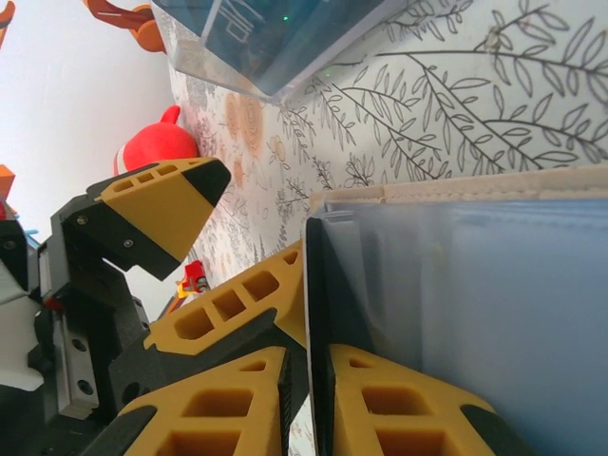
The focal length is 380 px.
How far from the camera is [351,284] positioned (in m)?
0.112

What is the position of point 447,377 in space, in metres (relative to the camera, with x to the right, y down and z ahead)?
(0.031, 0.033, 0.081)

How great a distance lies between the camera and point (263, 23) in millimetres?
110

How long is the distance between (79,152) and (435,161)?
0.620 m

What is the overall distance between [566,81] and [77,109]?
639mm

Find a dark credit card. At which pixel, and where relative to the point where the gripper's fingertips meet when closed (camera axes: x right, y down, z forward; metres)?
(316,285), offset (0.003, -0.016, 0.020)

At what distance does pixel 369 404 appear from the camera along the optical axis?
0.072 m

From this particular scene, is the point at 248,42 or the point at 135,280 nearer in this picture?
the point at 248,42

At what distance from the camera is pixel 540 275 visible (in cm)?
6.1

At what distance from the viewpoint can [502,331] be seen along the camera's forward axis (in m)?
0.067

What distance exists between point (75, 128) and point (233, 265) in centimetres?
40.4

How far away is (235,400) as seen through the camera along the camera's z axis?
0.072 m

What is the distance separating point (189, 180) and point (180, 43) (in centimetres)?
8.2

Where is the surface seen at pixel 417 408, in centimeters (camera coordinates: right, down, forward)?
(2.1, 3.3, 6.8)

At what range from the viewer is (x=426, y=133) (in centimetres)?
9.1

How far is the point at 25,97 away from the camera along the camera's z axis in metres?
0.518

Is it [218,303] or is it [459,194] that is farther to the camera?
[218,303]

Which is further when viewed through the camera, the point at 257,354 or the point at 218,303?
the point at 218,303
